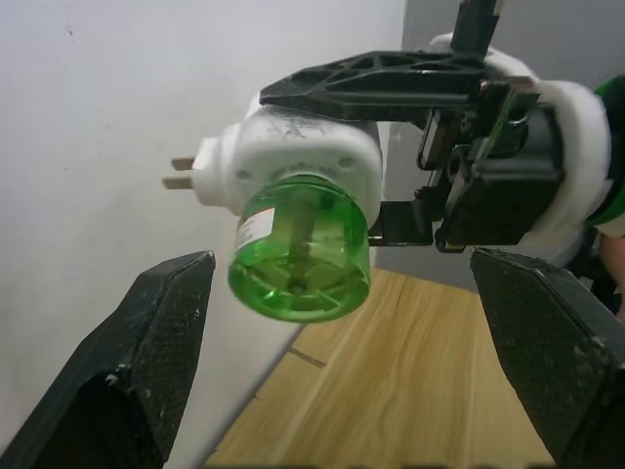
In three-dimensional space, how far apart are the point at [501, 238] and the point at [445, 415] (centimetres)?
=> Looks like 29.1 centimetres.
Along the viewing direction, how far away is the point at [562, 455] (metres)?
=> Looks like 0.066 metres.
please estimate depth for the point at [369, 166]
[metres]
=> 0.115 metres.
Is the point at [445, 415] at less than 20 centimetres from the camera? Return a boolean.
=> False
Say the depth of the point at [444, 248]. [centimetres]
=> Depth: 14.8 centimetres.
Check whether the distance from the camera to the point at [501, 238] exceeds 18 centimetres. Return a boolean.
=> False
